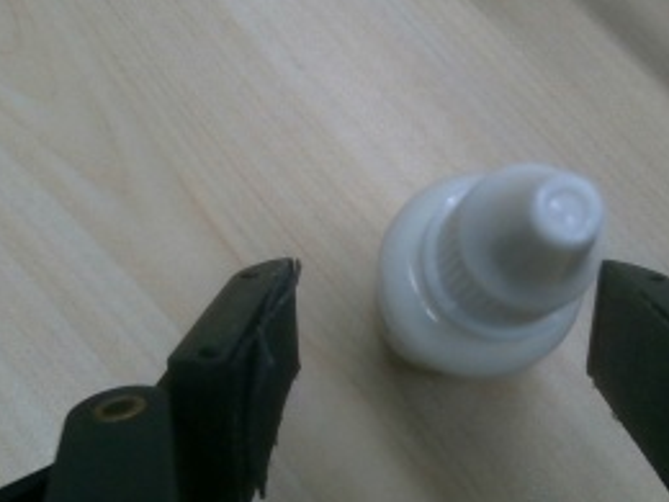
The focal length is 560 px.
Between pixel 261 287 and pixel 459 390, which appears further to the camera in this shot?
pixel 459 390

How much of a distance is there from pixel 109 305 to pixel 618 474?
12.1 cm

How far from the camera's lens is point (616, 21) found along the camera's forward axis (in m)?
0.14

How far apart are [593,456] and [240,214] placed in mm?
98

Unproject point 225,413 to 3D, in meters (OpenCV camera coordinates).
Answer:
(-0.012, 0.019, 0.066)

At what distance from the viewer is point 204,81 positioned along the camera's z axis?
140 millimetres

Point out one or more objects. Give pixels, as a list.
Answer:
- small white plastic dropper bottle (492, 271)

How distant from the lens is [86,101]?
14.1 cm

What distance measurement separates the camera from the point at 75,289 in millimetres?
133

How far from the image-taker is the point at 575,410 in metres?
0.12

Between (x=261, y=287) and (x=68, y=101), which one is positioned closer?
(x=261, y=287)

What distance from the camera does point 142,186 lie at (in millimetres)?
137

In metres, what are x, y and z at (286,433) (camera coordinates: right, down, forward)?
(-0.010, 0.041, 0.125)

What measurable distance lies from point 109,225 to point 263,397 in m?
0.08

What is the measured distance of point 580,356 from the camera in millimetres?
124

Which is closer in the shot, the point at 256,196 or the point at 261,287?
the point at 261,287

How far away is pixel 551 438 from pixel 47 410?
11.2 centimetres

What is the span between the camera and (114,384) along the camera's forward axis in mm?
129
